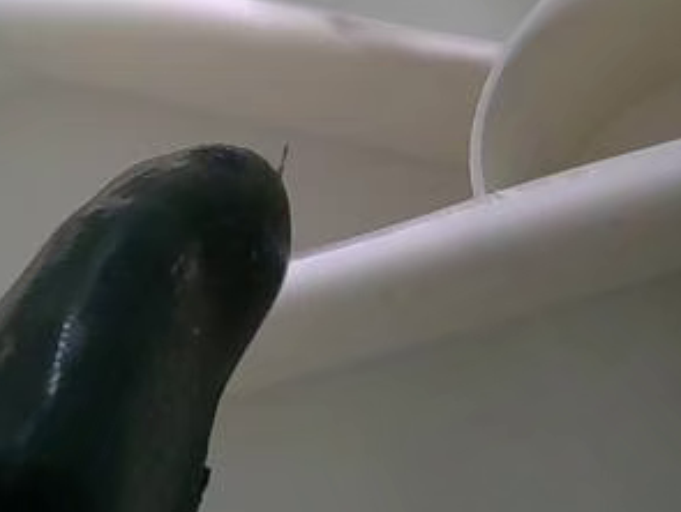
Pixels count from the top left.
<question>Where along the depth axis is the point at <121, 280>, counting from the camera?
A) 4.3 centimeters
B) 12.4 centimeters
C) 7.3 centimeters</question>
<answer>C</answer>
<question>Camera-to-point at <652, 206> range?
A) 9.5 centimeters
B) 4.5 centimeters
C) 20.0 centimeters
D) 42.0 centimeters</question>
<answer>A</answer>
<question>How far away from the viewer does the point at <640, 171> sit?
A) 4.8 centimeters
B) 1.2 centimeters
C) 2.4 centimeters
D) 9.5 centimeters</question>
<answer>D</answer>
<question>Depth estimate for the point at <248, 328>, please.
A) 2.6 centimeters
B) 5.0 centimeters
C) 9.7 centimeters
D) 18.9 centimeters</question>
<answer>C</answer>
